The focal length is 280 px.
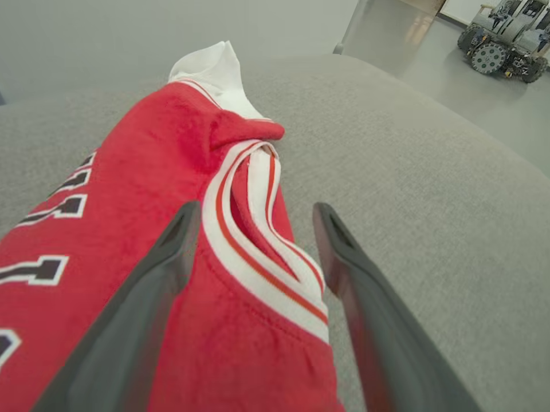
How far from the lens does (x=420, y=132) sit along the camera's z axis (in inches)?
13.92

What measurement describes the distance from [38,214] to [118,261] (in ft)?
0.16

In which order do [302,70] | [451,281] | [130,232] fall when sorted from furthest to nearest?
1. [302,70]
2. [451,281]
3. [130,232]

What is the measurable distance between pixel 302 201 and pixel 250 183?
2.27 inches

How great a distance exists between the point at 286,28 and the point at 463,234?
0.71 metres

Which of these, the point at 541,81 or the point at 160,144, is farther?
the point at 541,81

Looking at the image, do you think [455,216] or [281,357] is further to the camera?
[455,216]

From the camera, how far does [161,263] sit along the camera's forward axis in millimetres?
75

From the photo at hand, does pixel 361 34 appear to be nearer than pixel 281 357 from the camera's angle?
No

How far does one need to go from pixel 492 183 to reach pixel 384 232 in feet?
0.65

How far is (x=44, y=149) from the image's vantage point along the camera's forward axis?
18.3 cm

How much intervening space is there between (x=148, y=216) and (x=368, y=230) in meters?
0.15

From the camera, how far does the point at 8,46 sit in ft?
1.21

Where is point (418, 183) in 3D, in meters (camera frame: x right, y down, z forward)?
(0.136, -0.022, 0.275)

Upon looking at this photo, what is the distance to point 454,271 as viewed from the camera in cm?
21.7

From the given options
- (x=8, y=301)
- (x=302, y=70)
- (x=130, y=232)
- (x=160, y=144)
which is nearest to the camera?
(x=8, y=301)

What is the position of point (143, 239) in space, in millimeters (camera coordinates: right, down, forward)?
(-62, 16, 128)

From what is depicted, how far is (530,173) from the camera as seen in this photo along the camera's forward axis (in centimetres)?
38.3

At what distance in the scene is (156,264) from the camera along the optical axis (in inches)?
2.95

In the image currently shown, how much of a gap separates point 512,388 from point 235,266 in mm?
193

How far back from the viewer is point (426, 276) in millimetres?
204

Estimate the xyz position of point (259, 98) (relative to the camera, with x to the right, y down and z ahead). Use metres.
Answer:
(-0.016, -0.119, 0.302)

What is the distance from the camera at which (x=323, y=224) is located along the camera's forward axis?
3.75 inches
